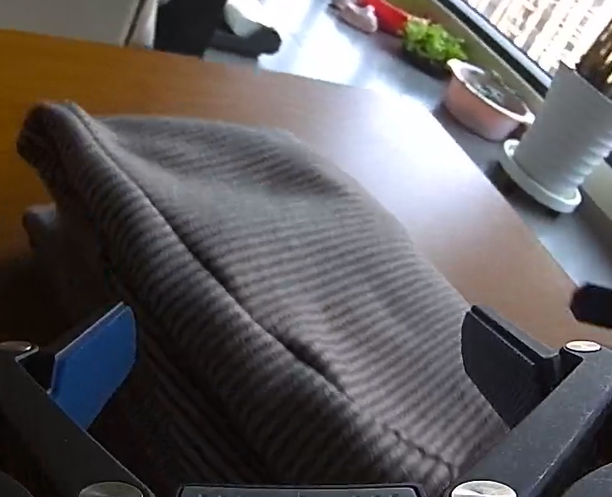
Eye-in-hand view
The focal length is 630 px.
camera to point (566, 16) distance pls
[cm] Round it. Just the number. 230
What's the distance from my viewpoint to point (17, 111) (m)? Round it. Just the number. 0.31
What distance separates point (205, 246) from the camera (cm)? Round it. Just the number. 18
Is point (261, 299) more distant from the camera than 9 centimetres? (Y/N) Y
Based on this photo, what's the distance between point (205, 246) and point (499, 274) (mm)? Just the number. 291
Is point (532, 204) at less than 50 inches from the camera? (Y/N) N
